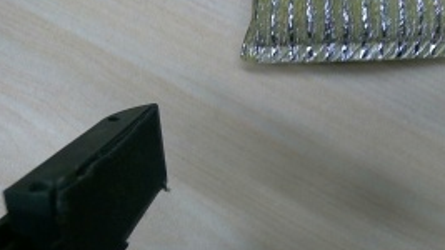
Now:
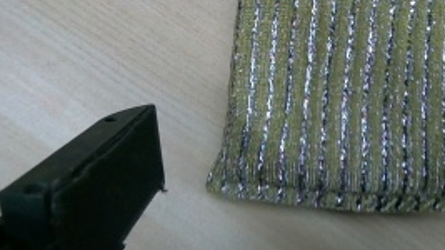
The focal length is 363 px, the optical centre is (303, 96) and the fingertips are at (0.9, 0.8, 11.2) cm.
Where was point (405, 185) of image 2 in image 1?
[421, 27]
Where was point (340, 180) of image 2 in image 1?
[363, 26]
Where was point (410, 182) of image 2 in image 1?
[425, 23]
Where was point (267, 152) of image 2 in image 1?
[296, 10]
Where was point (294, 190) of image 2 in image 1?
[322, 46]
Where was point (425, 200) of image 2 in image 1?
[440, 42]
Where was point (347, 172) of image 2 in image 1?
[369, 19]
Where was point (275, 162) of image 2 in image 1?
[304, 16]
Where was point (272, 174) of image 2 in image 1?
[302, 29]
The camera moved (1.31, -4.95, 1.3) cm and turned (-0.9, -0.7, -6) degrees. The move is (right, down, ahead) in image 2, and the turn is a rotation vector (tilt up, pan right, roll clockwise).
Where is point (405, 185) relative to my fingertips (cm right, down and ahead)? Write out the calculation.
In image 1: (421, 27)
Lens distortion: small
With the camera's turn undone = (421, 27) rotated by (0.9, 0.7, 6) degrees = (433, 34)
Shift in y = 34 - 185 = -151 px
Pixels from centre = 34 - 96 = -62 px
Depth = (focal length * move down - pixels from centre * move ahead) / shift = (363 * (-4.95) - (-62) * 1.3) / (-151) = (-1796.85 - (-80.6)) / (-151) = -1716.25 / (-151) = 11.4 cm
Right of the camera = (x - centre x) * depth / focal length = (405 - 303) * 11.4 / 363 = 3.2 cm
Down from the camera = (y - centre y) * depth / focal length = (185 - 96) * 11.4 / 363 = 2.8 cm
From the fingertips = (right, down, depth) - fingertips = (3.2, 2.8, 11.4) - (0.9, 0.8, 11.2) = (2.3, 2.0, 0.2) cm
Between the fingers? no
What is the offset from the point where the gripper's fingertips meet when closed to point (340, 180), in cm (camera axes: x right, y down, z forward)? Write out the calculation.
In image 1: (363, 26)
Lens distortion: small
With the camera's turn undone = (363, 26) rotated by (0.9, 0.7, 6) degrees = (375, 27)
Shift in y = 27 - 180 = -153 px
Pixels from centre = 27 - 96 = -69 px
Depth = (focal length * move down - pixels from centre * move ahead) / shift = (363 * (-4.95) - (-69) * 1.3) / (-153) = (-1796.85 - (-89.7)) / (-153) = -1707.15 / (-153) = 11.2 cm
Right of the camera = (x - centre x) * depth / focal length = (340 - 303) * 11.2 / 363 = 1.1 cm
Down from the camera = (y - centre y) * depth / focal length = (180 - 96) * 11.2 / 363 = 2.6 cm
From the fingertips = (right, down, depth) - fingertips = (1.1, 2.6, 11.2) - (0.9, 0.8, 11.2) = (0.2, 1.8, 0.0) cm
Between the fingers? maybe
